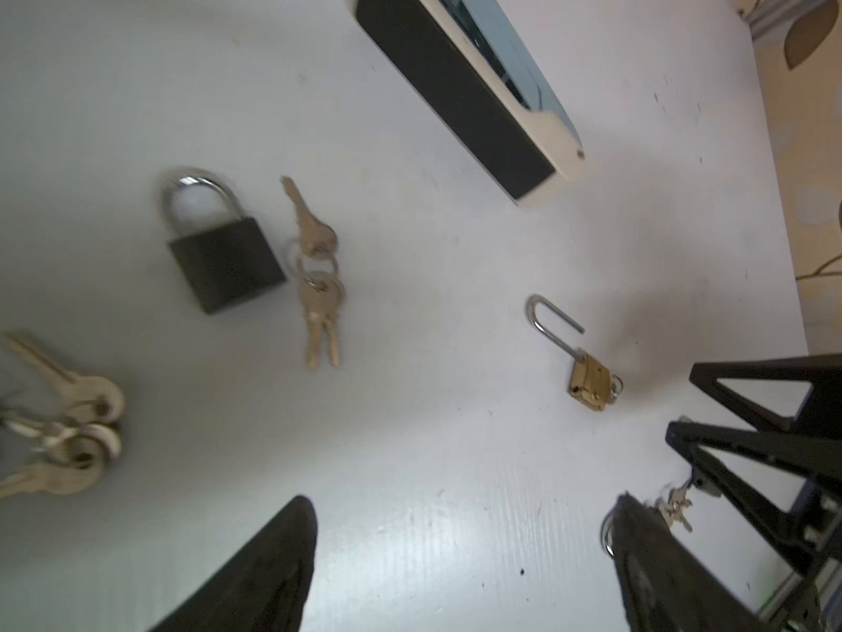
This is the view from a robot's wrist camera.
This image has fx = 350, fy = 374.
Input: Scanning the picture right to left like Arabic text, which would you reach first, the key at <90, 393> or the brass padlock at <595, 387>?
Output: the brass padlock
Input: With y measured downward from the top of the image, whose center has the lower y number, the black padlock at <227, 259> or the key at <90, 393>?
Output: the black padlock
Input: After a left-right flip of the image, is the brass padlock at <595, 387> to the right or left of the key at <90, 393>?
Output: left
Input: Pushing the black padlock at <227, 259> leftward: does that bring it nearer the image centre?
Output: no
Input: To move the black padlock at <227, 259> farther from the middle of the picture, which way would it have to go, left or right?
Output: left
